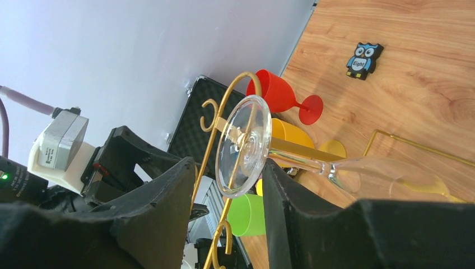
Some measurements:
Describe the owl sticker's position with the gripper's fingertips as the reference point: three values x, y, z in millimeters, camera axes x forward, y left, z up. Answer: (323, -257, 157)
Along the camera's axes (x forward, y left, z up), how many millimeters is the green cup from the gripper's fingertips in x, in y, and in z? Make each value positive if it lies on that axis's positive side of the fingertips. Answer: (284, -36, -134)
